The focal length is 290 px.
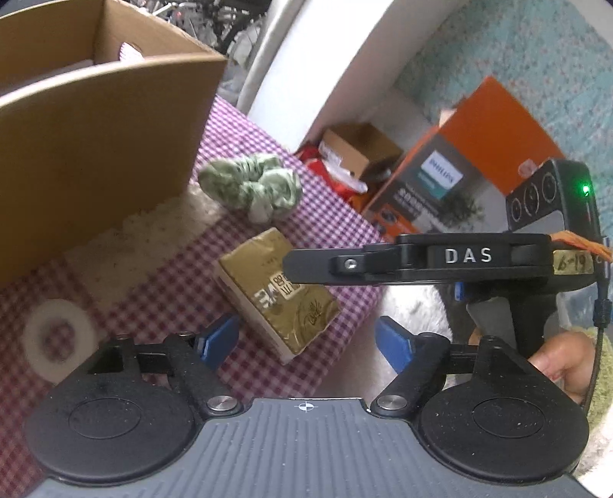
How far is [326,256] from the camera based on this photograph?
0.130m

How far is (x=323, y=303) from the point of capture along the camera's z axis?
0.170 m

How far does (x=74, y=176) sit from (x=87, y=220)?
0.126 ft

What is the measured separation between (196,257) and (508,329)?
0.206m

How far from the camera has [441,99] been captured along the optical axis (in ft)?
3.323

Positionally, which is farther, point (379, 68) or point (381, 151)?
point (381, 151)

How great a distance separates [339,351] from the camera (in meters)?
0.192

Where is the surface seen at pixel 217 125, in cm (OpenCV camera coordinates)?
(-10.1, -14.1, 28.4)

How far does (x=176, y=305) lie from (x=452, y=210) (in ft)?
2.229

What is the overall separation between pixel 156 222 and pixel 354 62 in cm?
81.9

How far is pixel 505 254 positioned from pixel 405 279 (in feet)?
0.157

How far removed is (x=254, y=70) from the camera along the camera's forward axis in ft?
2.865

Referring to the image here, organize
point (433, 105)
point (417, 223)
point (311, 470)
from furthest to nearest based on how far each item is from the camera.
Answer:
point (433, 105) → point (417, 223) → point (311, 470)

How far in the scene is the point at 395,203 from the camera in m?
0.741

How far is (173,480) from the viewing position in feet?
0.115

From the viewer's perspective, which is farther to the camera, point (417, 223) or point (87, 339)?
point (417, 223)

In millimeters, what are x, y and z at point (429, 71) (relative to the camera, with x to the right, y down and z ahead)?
(522, -788, 982)

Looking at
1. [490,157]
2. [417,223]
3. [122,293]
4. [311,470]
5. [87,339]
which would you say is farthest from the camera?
[417,223]

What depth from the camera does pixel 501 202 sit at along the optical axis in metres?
0.576

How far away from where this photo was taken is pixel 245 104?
982 mm

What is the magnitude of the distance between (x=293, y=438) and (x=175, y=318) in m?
0.132

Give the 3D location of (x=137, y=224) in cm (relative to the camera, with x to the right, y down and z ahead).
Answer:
(-12.0, -2.1, 17.5)

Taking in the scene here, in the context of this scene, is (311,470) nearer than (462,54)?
Yes
